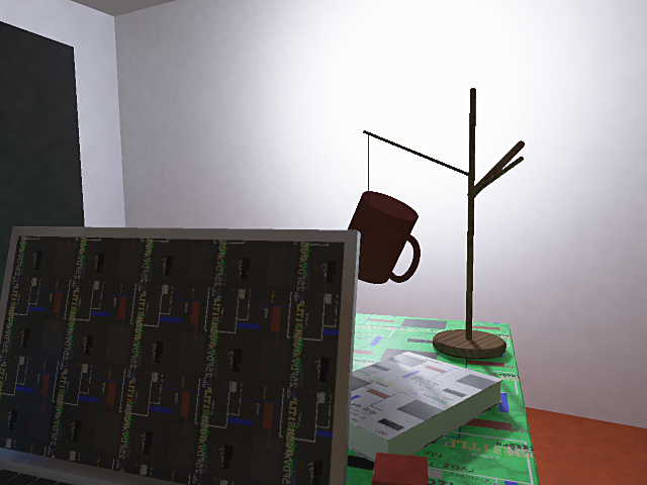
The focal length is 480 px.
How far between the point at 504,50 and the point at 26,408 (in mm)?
2598

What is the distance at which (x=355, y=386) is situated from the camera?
0.503 metres

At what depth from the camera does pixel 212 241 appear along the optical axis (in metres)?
0.370

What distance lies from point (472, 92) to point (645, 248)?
6.733 feet

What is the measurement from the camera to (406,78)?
2686mm

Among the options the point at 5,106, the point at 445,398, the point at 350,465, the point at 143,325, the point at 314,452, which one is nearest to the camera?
the point at 314,452

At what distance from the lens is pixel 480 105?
2520 mm

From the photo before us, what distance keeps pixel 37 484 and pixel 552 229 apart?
8.125ft

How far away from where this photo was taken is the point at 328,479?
1.032 feet

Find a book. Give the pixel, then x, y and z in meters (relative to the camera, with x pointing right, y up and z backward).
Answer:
[413, 403], at (0.086, -0.153, -0.460)

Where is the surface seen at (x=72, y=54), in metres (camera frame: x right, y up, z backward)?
(-0.554, 0.416, -1.067)

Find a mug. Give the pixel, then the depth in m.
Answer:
[383, 236], 0.666 m

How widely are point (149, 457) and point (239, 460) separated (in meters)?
0.073

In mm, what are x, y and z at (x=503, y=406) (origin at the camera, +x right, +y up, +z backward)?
(190, -173, -509)

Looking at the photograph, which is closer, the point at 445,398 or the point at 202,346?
the point at 202,346

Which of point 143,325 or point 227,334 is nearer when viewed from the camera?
point 227,334

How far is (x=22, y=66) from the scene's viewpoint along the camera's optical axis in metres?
0.954

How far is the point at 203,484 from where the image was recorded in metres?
0.340

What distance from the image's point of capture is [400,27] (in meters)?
2.676
